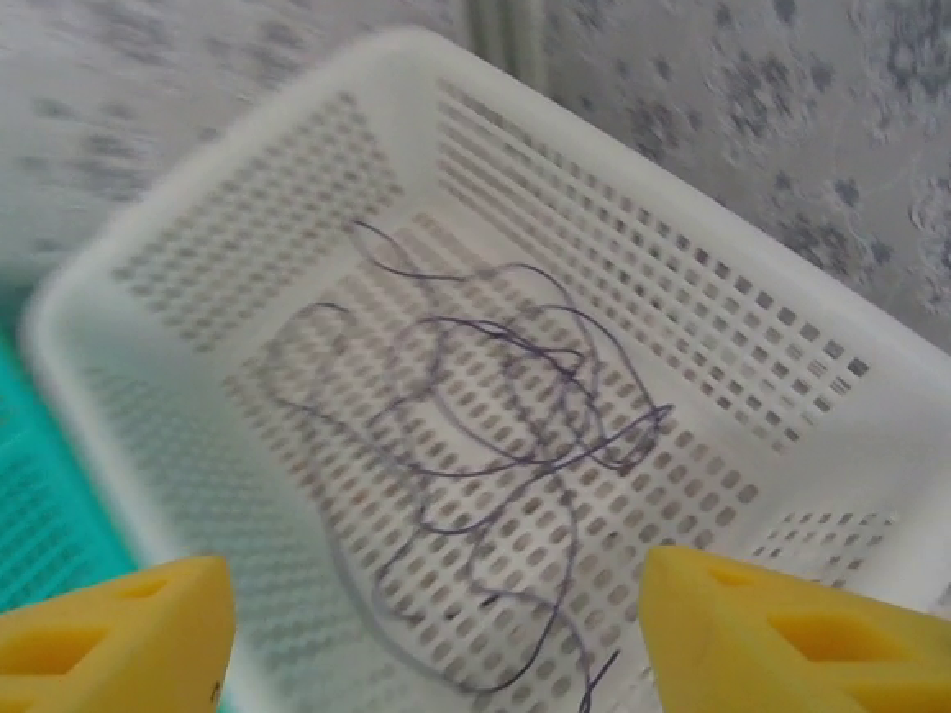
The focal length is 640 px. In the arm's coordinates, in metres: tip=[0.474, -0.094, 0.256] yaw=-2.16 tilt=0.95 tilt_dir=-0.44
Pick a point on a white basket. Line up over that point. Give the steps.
White basket: pixel (799, 461)
Spot straight below the gripper: (541, 648)
Error right in the image ≈ 0.123 m
Error up in the image ≈ 0.070 m
Image right, in the arm's axes = (cos(yaw), sin(yaw)) = (cos(-2.16), sin(-2.16)) = (-0.556, -0.831)
Image up, in the arm's axes = (-sin(yaw), cos(yaw)) = (0.831, -0.556)
Move = error right × image right + error up × image up = 0.123 × (-0.556, -0.831) + 0.070 × (0.831, -0.556) = (-0.010, -0.141) m
New position = tip + move = (0.474, -0.094) + (-0.010, -0.141) = (0.464, -0.235) m
Length of the move = √((-0.010)² + (-0.141)²) = 0.141 m
Lined up before the move (within 0.02 m)? 0.141 ≥ 0.02, so no
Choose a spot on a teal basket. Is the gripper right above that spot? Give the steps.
Teal basket: pixel (5, 526)
Spot straight below the gripper: (541, 648)
Error right in the image ≈ -0.312 m
Error up in the image ≈ 0.073 m
Image right, in the arm's axes = (cos(yaw), sin(yaw)) = (cos(-2.16), sin(-2.16)) = (-0.556, -0.831)
Image up, in the arm's axes = (-sin(yaw), cos(yaw)) = (0.831, -0.556)
Move = error right × image right + error up × image up = -0.312 × (-0.556, -0.831) + 0.073 × (0.831, -0.556) = (0.234, 0.219) m
New position = tip + move = (0.474, -0.094) + (0.234, 0.219) = (0.708, 0.125) m
Length of the move = √(0.234² + 0.219²) = 0.320 m
Lined up (within 0.02 m)? 0.320 ≥ 0.02, so no
